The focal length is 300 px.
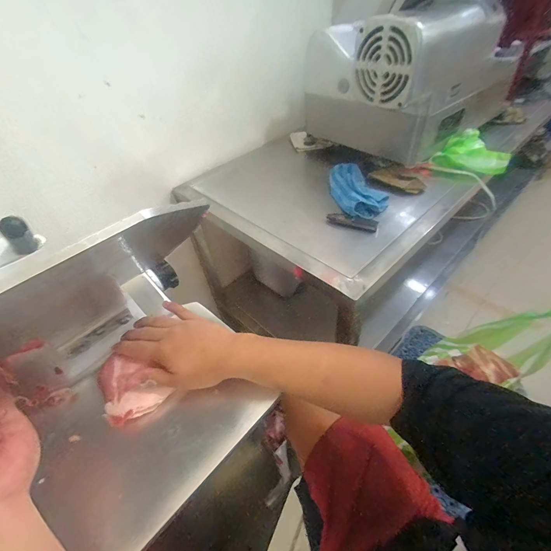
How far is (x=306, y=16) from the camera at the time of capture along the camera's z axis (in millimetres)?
1024

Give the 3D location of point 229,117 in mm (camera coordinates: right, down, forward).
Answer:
(-158, -542, 1019)

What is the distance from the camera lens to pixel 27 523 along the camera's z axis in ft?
0.819

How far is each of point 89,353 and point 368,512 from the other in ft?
1.636

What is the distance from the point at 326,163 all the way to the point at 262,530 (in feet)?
3.694

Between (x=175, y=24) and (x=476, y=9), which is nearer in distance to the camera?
(x=476, y=9)

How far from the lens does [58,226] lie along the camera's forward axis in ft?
2.374

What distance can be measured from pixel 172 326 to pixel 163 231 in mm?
235

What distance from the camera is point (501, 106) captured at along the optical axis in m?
1.065

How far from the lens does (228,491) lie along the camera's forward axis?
0.857 metres

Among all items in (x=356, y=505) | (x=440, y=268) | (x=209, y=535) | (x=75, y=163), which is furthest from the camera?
(x=440, y=268)

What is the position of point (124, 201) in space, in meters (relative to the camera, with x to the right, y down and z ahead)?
(-0.411, -0.201, 0.810)

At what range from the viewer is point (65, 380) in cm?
42.1

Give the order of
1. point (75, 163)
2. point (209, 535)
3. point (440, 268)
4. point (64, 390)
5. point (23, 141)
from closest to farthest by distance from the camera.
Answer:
point (64, 390)
point (23, 141)
point (75, 163)
point (209, 535)
point (440, 268)

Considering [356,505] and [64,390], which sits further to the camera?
[356,505]

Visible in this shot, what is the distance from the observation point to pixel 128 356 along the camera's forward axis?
399 mm

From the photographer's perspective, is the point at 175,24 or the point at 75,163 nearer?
the point at 75,163

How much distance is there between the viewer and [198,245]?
1074 mm

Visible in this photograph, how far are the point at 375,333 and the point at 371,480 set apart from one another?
808mm

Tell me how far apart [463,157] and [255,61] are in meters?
0.760

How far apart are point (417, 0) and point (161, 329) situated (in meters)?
1.092

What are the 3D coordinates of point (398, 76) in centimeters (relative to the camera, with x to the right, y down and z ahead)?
(26.0, -42.2, 63.0)

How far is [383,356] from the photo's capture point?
0.387 meters
